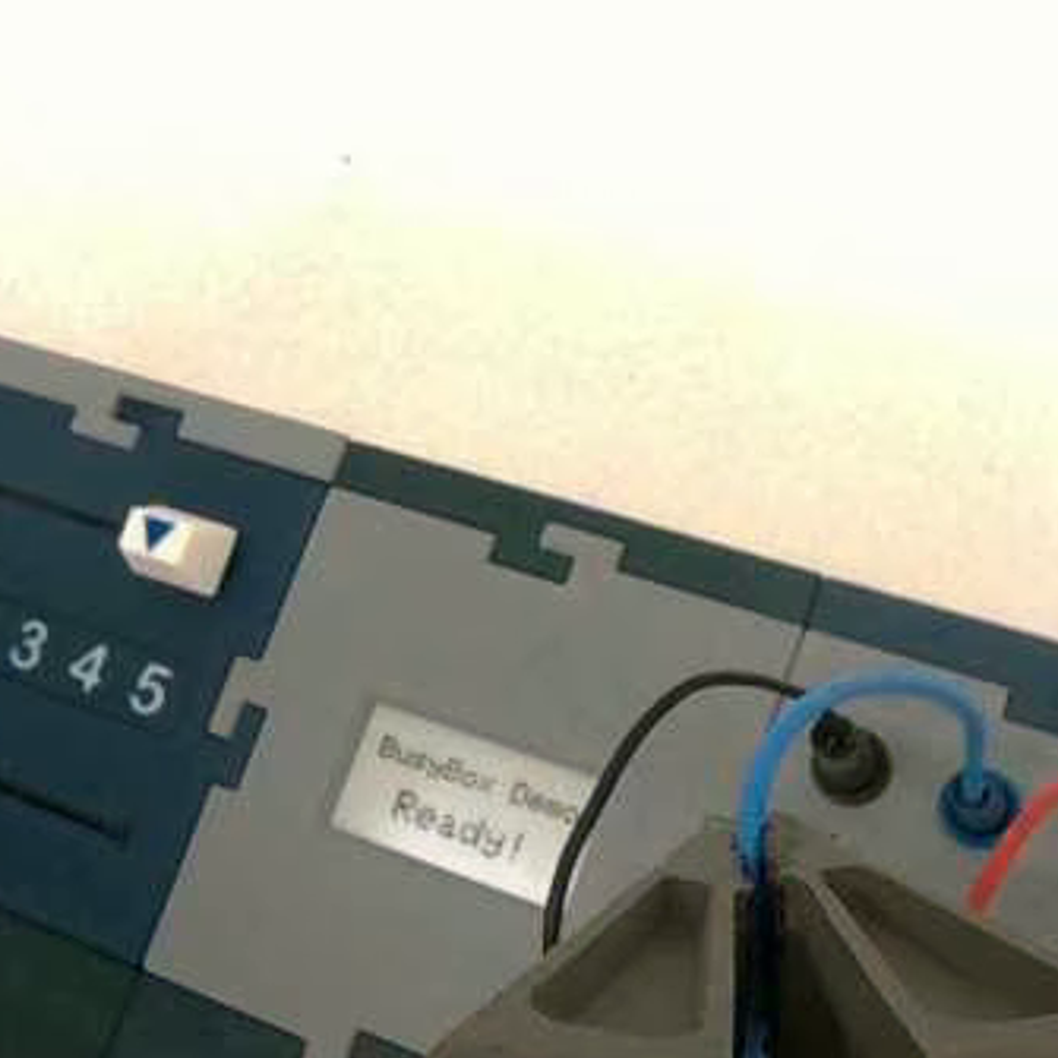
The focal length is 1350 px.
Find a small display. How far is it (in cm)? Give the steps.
Pixel: (456, 791)
Edges: (352, 761), (568, 842)
Apparent span = sqrt((568 - 352)^2 + (842 - 761)^2) = 231 px
Real span: about 4.5 cm
Depth = focal length * real span / apparent span = 1350 * 4.5 / 231 = 26.3 cm
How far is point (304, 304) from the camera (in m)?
0.37
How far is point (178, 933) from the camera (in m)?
0.25
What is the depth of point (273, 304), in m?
0.38
